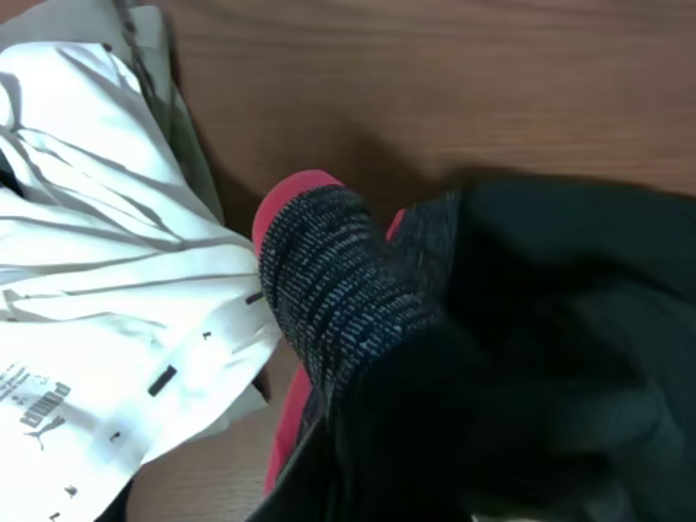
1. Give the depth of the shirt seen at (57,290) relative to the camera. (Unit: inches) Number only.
7.4
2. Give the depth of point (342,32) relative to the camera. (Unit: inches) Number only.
13.5
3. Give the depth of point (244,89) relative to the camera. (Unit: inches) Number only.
13.0
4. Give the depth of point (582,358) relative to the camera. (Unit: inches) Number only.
10.6
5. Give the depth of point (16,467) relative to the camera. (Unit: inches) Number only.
7.0
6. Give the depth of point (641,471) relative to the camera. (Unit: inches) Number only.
10.3
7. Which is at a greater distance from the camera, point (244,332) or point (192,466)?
point (192,466)
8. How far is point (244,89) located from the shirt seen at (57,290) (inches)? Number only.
7.8
